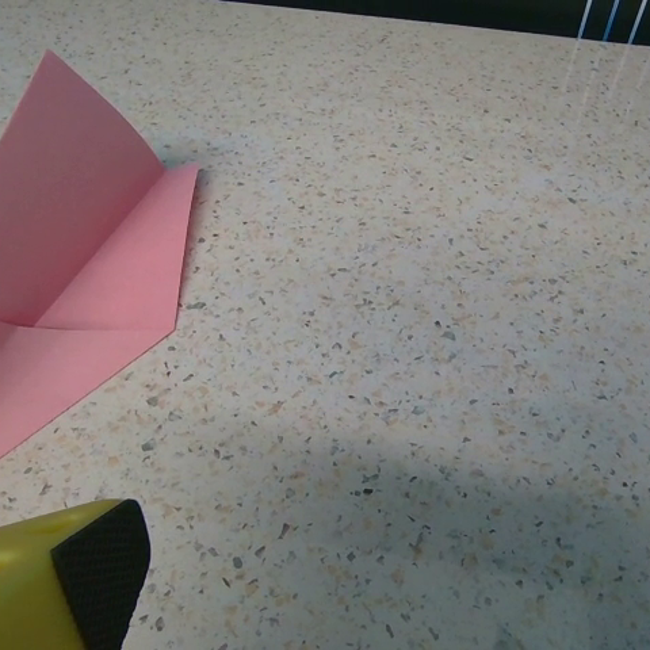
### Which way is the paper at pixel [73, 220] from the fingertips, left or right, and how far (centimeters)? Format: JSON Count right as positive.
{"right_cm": -13.3}

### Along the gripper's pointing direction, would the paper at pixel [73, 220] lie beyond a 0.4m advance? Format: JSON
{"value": false}

